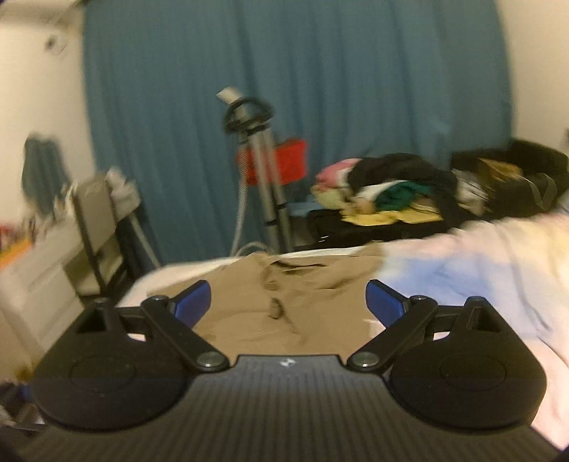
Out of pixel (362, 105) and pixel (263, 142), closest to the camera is pixel (263, 142).
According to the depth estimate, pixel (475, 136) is 1.34 m from the camera.
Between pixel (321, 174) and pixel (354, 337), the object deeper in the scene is pixel (321, 174).
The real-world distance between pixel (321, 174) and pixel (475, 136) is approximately 1.10 m.
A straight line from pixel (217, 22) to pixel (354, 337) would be 1.68 m long.
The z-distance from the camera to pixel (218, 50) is 1.27 m.
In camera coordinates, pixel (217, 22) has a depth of 1.19 m.
